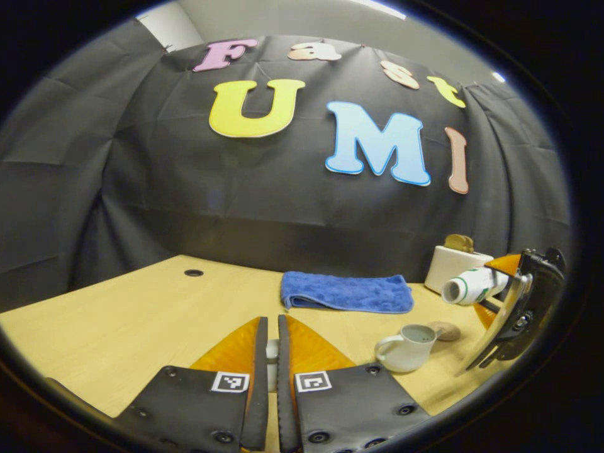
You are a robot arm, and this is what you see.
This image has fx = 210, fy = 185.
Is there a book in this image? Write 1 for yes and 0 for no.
0
The spot at pixel (299, 250) is how far from the camera in centimeters? Just the number.
55.0
